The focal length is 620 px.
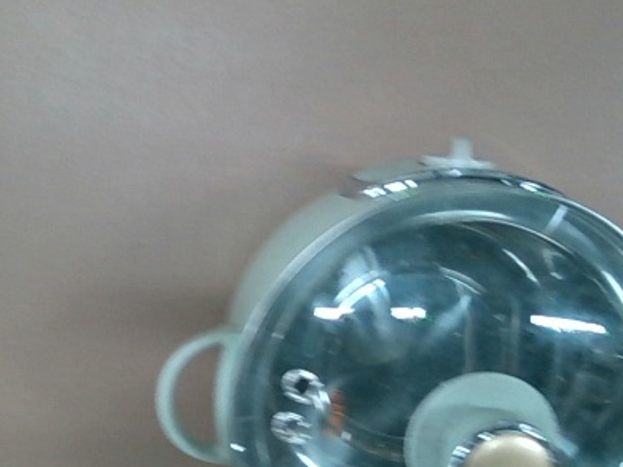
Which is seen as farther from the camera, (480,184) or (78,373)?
(78,373)

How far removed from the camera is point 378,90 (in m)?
0.429

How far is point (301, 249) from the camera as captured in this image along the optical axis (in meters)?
0.301

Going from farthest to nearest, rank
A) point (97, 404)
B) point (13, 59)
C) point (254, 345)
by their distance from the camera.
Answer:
point (97, 404)
point (13, 59)
point (254, 345)

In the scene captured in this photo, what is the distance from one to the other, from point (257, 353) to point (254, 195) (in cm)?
15.6

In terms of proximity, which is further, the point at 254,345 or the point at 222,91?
the point at 222,91

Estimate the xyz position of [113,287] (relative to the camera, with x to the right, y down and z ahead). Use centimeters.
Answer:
(-13.7, 3.8, 41.8)

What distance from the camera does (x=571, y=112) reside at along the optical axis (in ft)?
1.466

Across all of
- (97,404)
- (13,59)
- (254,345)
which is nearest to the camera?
(254,345)

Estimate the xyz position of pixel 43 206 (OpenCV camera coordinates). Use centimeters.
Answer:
(-18.2, -1.9, 40.6)

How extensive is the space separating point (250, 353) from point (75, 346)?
187 mm

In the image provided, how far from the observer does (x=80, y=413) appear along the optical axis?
422 mm

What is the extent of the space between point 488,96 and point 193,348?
0.880 ft

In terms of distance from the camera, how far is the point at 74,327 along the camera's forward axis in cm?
41.6

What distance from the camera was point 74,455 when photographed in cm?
42.4

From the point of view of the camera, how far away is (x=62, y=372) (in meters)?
0.418

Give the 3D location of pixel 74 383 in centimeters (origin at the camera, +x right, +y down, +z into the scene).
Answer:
(-16.9, 10.6, 42.0)

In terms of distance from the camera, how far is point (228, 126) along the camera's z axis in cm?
41.8

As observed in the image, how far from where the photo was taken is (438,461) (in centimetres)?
26.8

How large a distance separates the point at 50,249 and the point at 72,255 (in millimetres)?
16

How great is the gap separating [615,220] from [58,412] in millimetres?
420

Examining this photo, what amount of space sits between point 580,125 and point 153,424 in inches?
14.43

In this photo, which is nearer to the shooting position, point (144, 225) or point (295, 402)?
point (295, 402)
